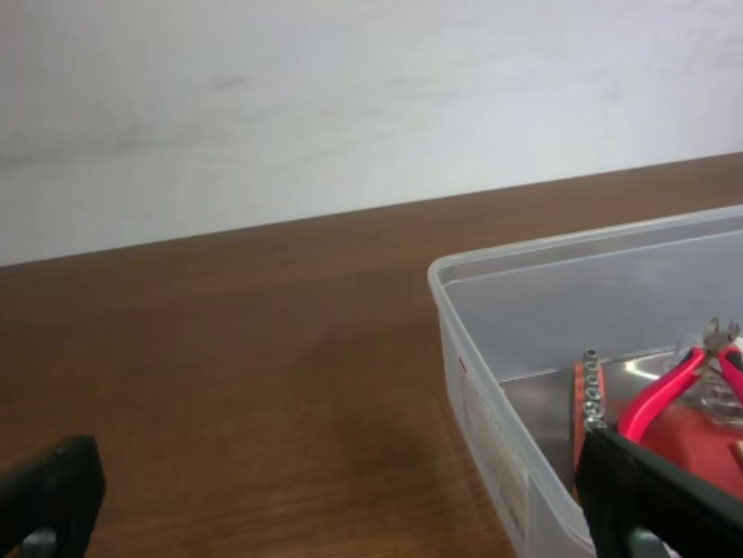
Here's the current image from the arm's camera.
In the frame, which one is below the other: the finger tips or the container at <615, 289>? the finger tips
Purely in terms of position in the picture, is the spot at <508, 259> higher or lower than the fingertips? higher
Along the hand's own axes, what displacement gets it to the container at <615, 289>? right 171 mm; down 72 mm; forward 211 mm
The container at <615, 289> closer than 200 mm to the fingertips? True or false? false
